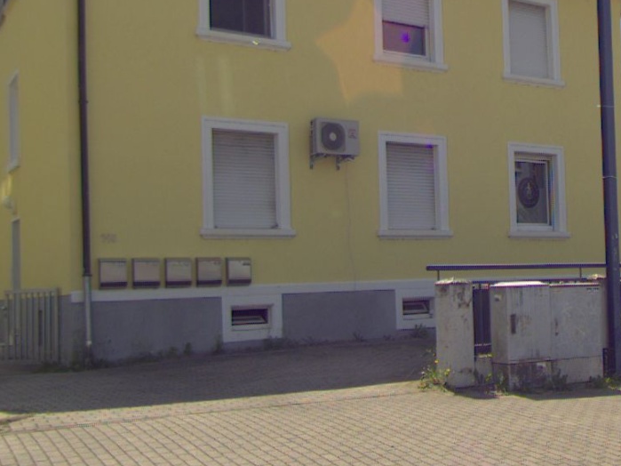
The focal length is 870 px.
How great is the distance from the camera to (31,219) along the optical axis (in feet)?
50.8

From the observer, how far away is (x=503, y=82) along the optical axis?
17.1m

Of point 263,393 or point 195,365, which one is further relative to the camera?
point 195,365

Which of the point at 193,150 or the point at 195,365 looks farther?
the point at 193,150

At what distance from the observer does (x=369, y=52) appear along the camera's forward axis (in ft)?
51.7

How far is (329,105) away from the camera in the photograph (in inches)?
604

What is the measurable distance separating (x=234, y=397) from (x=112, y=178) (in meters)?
5.92

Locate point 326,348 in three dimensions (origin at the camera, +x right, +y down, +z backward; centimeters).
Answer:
(25, 160, -1272)

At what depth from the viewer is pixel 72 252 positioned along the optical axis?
1333cm

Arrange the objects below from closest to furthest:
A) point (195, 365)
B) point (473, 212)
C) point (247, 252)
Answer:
point (195, 365) → point (247, 252) → point (473, 212)

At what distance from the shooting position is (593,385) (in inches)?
356

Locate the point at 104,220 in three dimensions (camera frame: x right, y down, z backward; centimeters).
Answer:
(-297, -18, -1357)

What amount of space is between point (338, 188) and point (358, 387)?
6633mm

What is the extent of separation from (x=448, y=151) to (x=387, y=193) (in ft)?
4.87

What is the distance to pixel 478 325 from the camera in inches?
394

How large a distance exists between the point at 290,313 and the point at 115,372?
4281mm

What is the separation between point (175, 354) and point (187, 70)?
4.29m

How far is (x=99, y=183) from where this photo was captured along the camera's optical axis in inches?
534

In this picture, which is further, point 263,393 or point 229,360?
point 229,360

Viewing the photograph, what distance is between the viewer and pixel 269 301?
47.9ft

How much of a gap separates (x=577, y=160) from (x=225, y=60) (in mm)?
7789

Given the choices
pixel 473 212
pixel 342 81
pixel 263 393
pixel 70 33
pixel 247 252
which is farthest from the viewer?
pixel 473 212

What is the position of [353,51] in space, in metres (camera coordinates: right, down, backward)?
(0.78, -3.09, -15.64)
